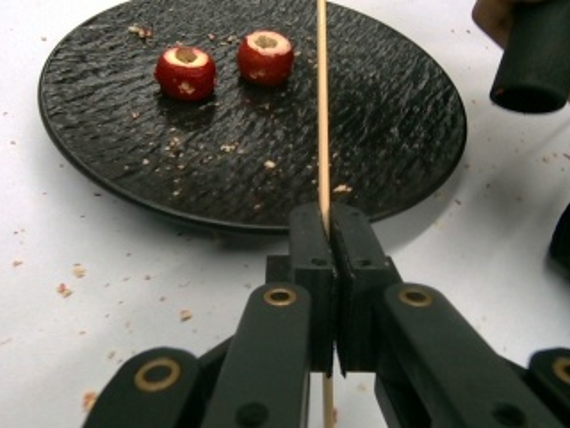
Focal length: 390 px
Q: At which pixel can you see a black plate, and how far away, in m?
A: [127, 170], 0.15 m
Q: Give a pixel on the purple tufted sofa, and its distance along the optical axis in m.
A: not visible
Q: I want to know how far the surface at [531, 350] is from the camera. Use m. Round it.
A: 0.14 m
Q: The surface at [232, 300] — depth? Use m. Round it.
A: 0.14 m
